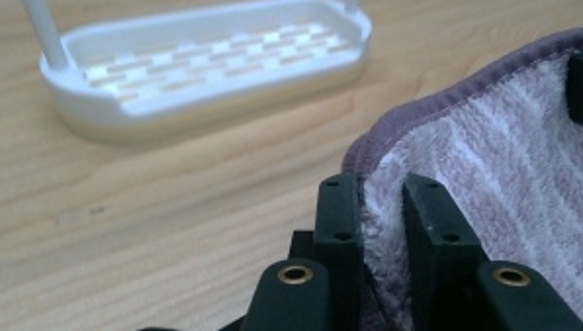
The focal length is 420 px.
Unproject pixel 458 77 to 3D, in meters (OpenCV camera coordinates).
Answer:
(0.104, -0.055, 0.257)

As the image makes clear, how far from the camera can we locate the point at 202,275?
14.6 centimetres

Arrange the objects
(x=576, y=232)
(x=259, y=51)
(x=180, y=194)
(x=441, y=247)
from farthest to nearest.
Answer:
(x=259, y=51) > (x=180, y=194) > (x=576, y=232) > (x=441, y=247)

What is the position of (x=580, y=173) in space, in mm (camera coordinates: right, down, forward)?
(93, 2, 127)

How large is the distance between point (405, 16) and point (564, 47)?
21.2 centimetres

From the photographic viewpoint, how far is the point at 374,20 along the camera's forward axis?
310 millimetres

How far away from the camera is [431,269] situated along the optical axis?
7.2 cm

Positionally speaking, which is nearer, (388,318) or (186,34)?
(388,318)

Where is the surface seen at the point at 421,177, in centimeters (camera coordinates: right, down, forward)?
(3.0, 0.3, 9.5)

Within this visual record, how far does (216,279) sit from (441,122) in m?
0.090

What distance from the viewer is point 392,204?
9.1 cm

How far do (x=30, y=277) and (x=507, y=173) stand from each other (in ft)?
0.499

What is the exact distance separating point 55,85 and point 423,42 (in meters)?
0.221

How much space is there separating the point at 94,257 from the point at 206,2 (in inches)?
8.57

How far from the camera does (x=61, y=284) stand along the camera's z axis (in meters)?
0.142

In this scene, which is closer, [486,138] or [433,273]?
[433,273]

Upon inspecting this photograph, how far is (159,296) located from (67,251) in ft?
0.125

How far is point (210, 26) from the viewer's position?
24.5 cm

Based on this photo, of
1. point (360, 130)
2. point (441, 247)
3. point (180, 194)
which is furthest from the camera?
point (360, 130)

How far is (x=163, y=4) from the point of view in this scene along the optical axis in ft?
1.000

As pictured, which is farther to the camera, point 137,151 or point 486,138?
point 137,151

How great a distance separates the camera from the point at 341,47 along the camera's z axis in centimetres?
24.5

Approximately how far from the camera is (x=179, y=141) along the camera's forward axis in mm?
198
